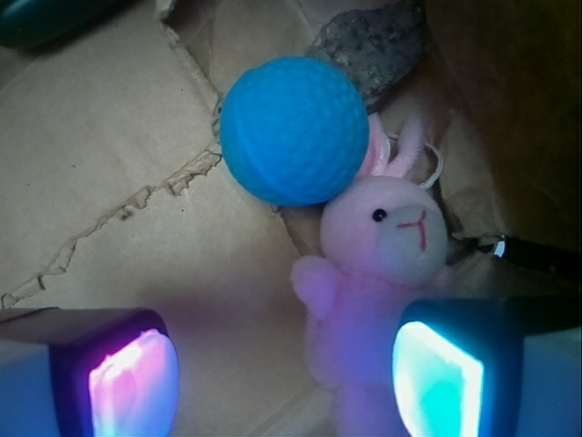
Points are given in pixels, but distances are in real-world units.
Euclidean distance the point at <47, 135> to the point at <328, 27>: 9.9 cm
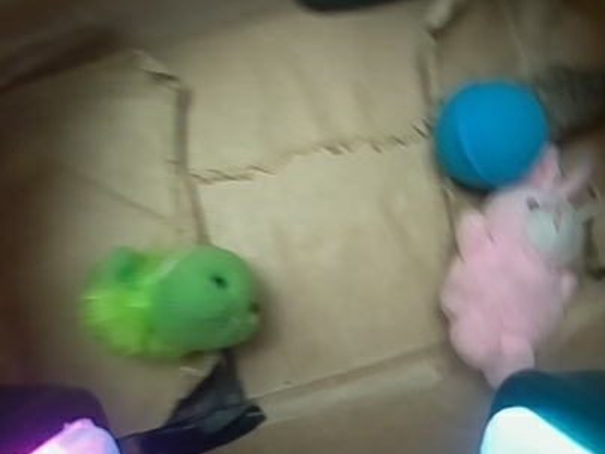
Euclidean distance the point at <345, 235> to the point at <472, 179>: 5.5 cm
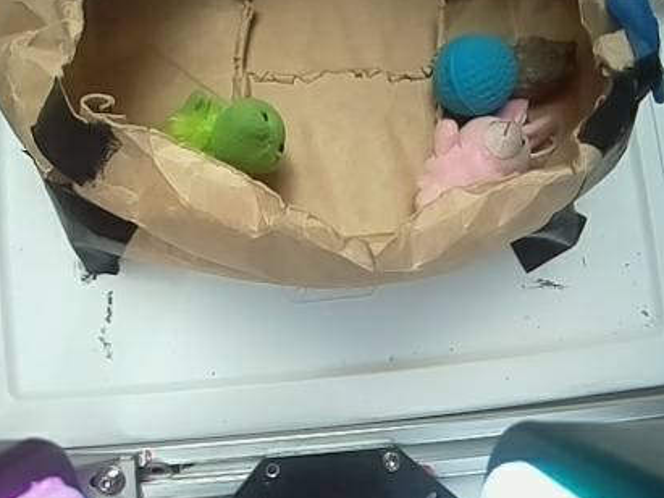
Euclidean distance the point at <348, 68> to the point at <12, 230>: 20.9 cm
